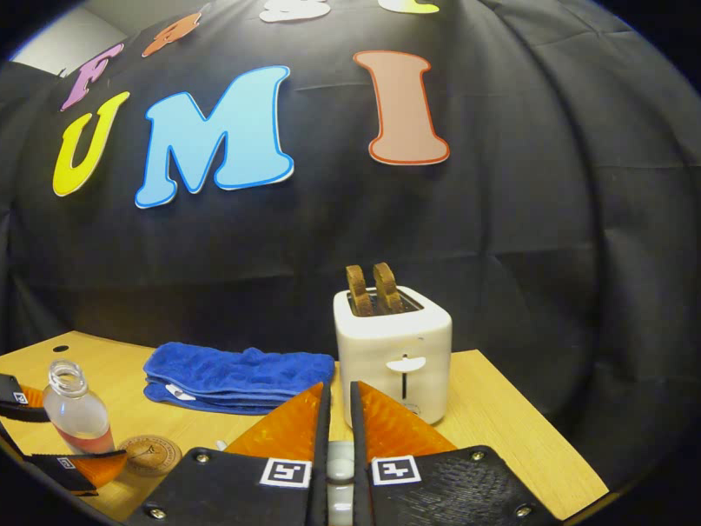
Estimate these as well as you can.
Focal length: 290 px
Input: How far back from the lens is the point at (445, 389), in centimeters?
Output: 26.7
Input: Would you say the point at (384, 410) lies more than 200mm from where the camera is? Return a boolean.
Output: false
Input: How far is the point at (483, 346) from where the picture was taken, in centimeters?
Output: 48.7
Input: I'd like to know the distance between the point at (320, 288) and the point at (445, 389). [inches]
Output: 11.4
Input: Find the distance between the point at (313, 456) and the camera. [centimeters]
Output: 6.4
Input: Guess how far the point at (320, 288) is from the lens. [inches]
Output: 18.9
